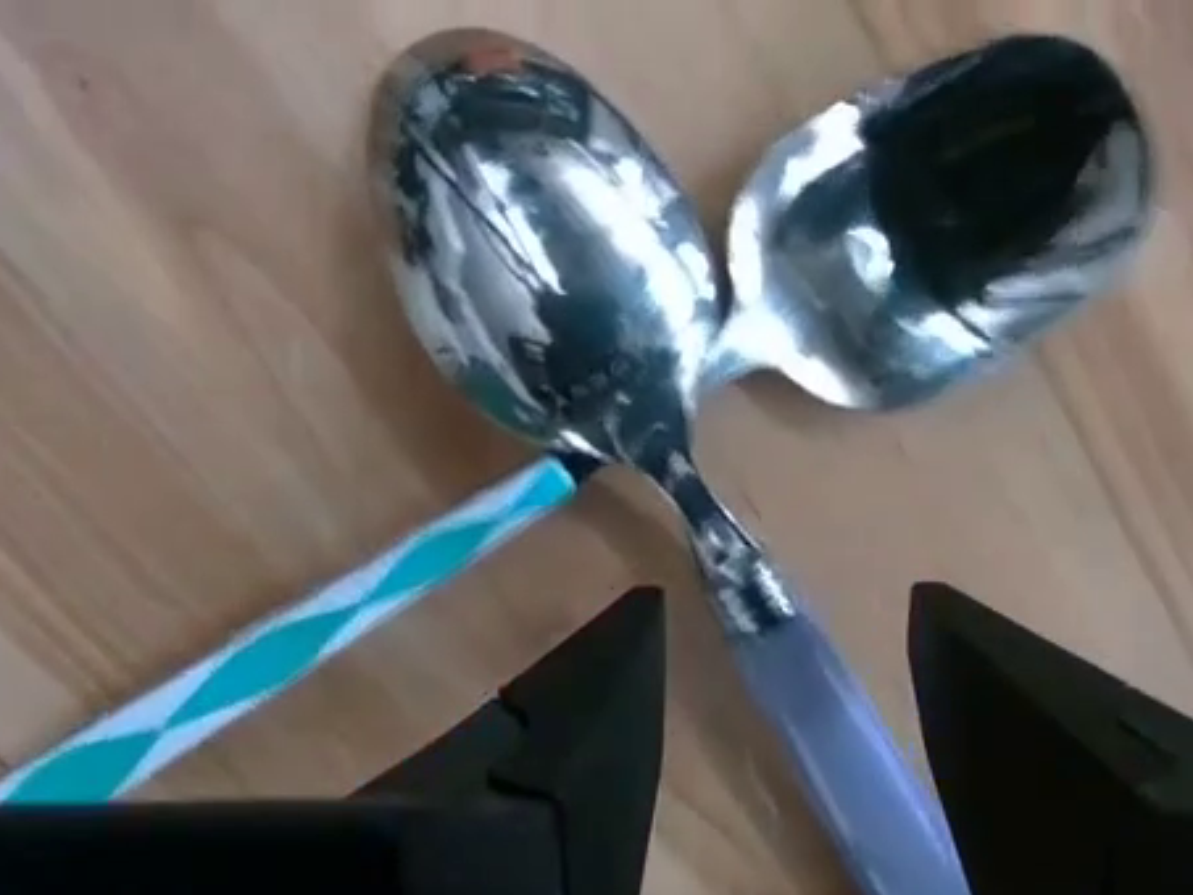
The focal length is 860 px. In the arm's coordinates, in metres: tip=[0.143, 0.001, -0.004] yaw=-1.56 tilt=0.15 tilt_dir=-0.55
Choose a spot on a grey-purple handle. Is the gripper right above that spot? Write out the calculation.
Grey-purple handle: at (817, 712)
Where the gripper would land: (790, 608)
Offset right in the picture: about 0.005 m
Offset up in the picture: about -0.015 m
Picture right, in the arm's axes = (cos(yaw), sin(yaw)) = (cos(-1.56), sin(-1.56)) = (0.011, -1.000)
Picture up, in the arm's axes = (-sin(yaw), cos(yaw)) = (1.000, 0.011)
Move = offset right * picture right + offset up * picture up = 0.005 * (0.011, -1.000) + (-0.015) * (1.000, 0.011) = (-0.015, -0.005) m
Target = tip + move = (0.143, 0.001) + (-0.015, -0.005) = (0.128, -0.004) m
Length of the move = sqrt((-0.015)^2 + (-0.005)^2) = 0.016 m
Lined up (within 0.02 m)? 0.016 < 0.02, so yes
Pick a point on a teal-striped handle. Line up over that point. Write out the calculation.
Teal-striped handle: at (251, 656)
Where the gripper would land: (790, 608)
Offset right in the picture: about -0.068 m
Offset up in the picture: about -0.003 m
Picture right, in the arm's axes = (cos(yaw), sin(yaw)) = (cos(-1.56), sin(-1.56)) = (0.011, -1.000)
Picture up, in the arm's axes = (-sin(yaw), cos(yaw)) = (1.000, 0.011)
Move = offset right * picture right + offset up * picture up = -0.068 * (0.011, -1.000) + (-0.003) * (1.000, 0.011) = (-0.004, 0.068) m
Target = tip + move = (0.143, 0.001) + (-0.004, 0.068) = (0.139, 0.069) m
Length of the move = sqrt((-0.004)^2 + 0.068^2) = 0.068 m
Lined up before moving (within 0.02 m)? 0.068 >= 0.02, so no
